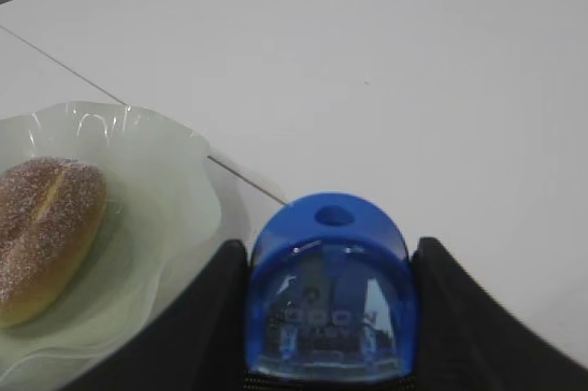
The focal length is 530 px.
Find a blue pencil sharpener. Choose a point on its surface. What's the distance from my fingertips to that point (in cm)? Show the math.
Where the fingertips would meet: at (327, 253), depth ≈ 12.1 cm
Blue pencil sharpener: at (333, 307), depth ≈ 10.5 cm
Ahead = object depth − fingertip depth = 10.5 − 12.1 = -1.6 cm
Right of the fingertips ≈ 0.1 cm
Down from the fingertips ≈ 0.7 cm
Straight-line distance = √(ahead² + right² + down²) = √((-1.6)² + 0.1² + 0.7²) = 1.7 cm
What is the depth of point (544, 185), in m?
0.383
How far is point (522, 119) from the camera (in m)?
0.443
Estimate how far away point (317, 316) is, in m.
0.106
